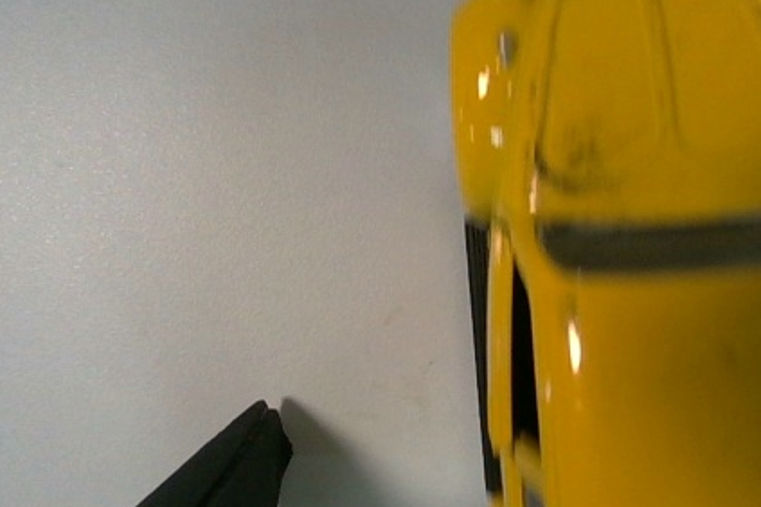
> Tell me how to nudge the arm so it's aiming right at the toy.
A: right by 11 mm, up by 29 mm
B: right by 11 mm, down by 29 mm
A
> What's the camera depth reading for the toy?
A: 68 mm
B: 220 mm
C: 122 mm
A
